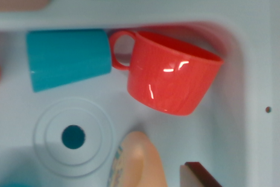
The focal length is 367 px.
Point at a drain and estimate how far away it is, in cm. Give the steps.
Location: (73, 137)
Endpoints: (73, 125), (73, 149)
Span in pixels = 149 - 125 = 24 px
Physical span ≈ 1.8 cm
Depth = focal length * physical span / span in pixels = 367 * 1.8 / 24 = 27.5 cm
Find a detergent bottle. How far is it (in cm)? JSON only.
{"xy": [138, 162], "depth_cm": 22.7}
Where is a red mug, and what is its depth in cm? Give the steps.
Location: (168, 73)
Endpoints: (145, 104), (170, 37)
Span in pixels = sqrt((170 - 145)^2 + (104 - 37)^2) = 72 px
Physical span ≈ 4.7 cm
Depth = focal length * physical span / span in pixels = 367 * 4.7 / 72 = 24.0 cm
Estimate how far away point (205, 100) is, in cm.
26.8
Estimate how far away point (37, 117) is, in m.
0.272
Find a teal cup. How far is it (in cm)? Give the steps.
Location: (67, 58)
Endpoints: (29, 62), (109, 52)
Span in pixels = sqrt((109 - 29)^2 + (62 - 52)^2) = 81 px
Physical span ≈ 5.2 cm
Depth = focal length * physical span / span in pixels = 367 * 5.2 / 81 = 23.6 cm
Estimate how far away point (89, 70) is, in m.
0.242
